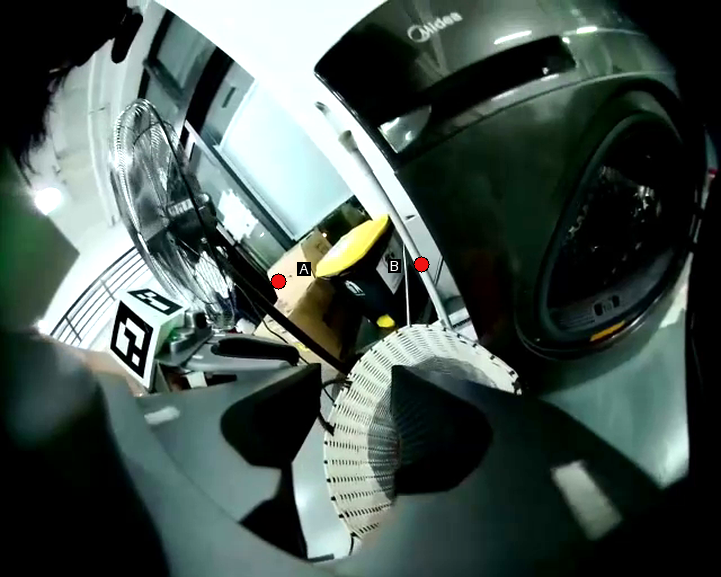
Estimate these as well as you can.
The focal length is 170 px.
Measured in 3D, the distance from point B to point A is 107.0 cm.
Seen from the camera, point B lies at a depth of 43.8 cm.
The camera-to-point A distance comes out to 119.4 cm.
